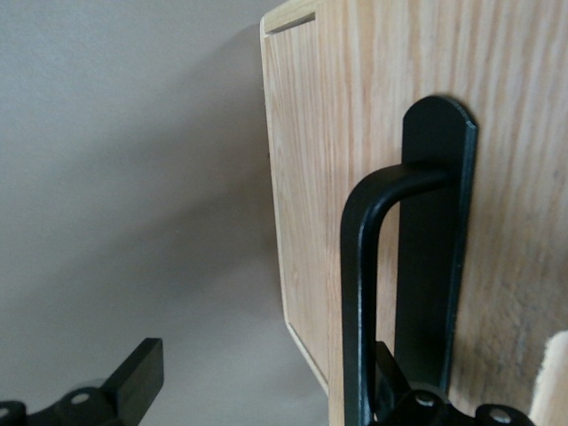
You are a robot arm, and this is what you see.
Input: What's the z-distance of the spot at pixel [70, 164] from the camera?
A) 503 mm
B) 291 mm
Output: B
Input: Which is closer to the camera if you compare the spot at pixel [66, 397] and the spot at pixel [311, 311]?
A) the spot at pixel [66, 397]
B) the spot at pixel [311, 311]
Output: A
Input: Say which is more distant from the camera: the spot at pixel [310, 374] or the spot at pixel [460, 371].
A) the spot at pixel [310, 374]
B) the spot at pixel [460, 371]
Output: A
